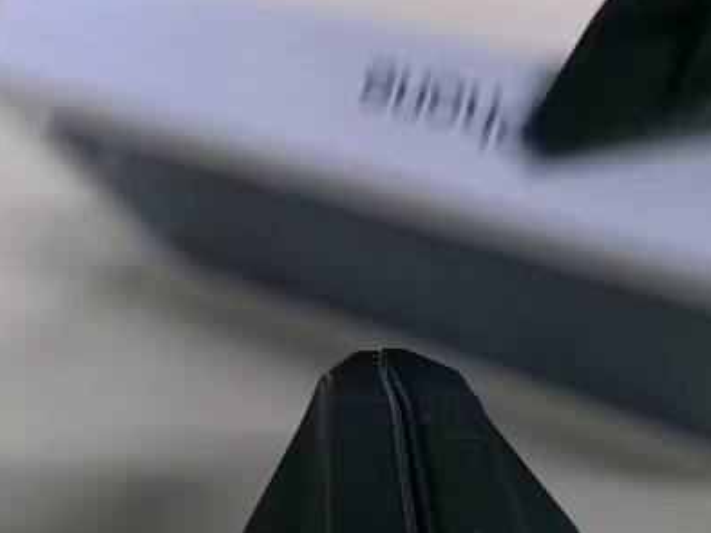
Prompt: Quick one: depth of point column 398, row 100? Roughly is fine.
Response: Point column 398, row 100 sits about 11 cm away.

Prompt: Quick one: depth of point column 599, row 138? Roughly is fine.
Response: 10 cm.

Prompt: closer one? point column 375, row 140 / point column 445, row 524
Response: point column 445, row 524

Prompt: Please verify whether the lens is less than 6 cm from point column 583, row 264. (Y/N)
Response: N

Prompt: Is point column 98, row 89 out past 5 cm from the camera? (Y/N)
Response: Y

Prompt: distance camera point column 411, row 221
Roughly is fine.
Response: Its depth is about 11 cm.

